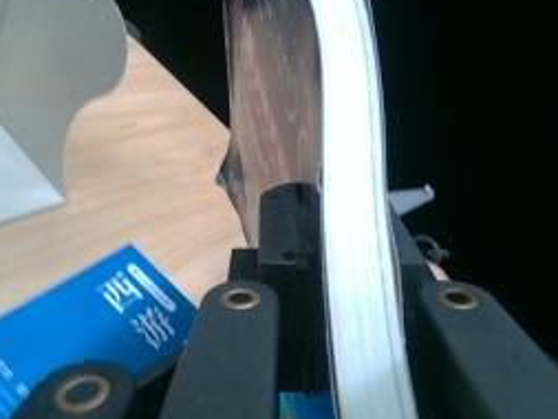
The camera's distance to the point at (206, 122) comes out to six hundred thirty-four millimetres.
The depth gap between the point at (303, 338) and the farther point at (51, 93) is two hundred ninety-nine millimetres.
From where the picture was taken, the point at (210, 206) is about five hundred eighteen millimetres away.
The camera sees the point at (122, 221) at a depth of four hundred thirty millimetres.
The point at (23, 120) lies at roughly four hundred six millimetres from the camera.
Between the point at (54, 25) and the point at (23, 120), the distance is ninety-four millimetres.
The point at (54, 25) has a depth from the camera of three hundred fifty-eight millimetres.
The distance separating the point at (122, 221) and the point at (210, 206) is roughly one hundred twelve millimetres.
